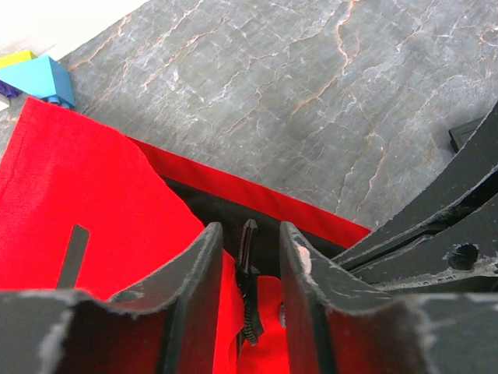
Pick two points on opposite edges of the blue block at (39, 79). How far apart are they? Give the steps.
Physical size ≈ 3.8 cm
Endpoints: (33, 96), (49, 57)
Size in pixels = √((49 − 33)² + (96 − 57)²) = 42 px
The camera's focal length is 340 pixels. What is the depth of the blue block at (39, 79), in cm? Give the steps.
Depth = focal length × physical size / size in pixels = 340 × 3.8 / 42 = 30.8 cm
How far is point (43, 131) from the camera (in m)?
0.28
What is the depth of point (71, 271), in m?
0.28
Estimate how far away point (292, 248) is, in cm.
11.0
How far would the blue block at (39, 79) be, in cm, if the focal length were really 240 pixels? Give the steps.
Depth = focal length × physical size / size in pixels = 240 × 3.8 / 42 = 21.7 cm
